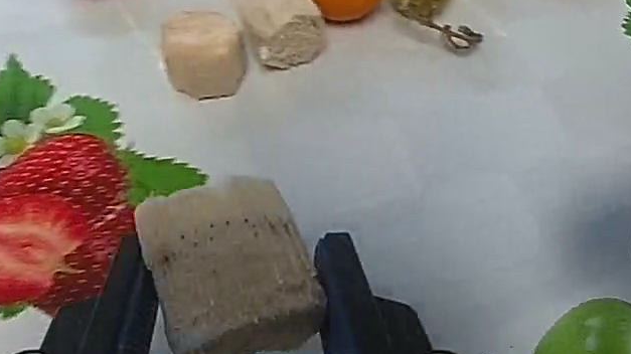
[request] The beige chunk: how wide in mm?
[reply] 28 millimetres
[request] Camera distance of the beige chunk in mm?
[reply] 105 millimetres
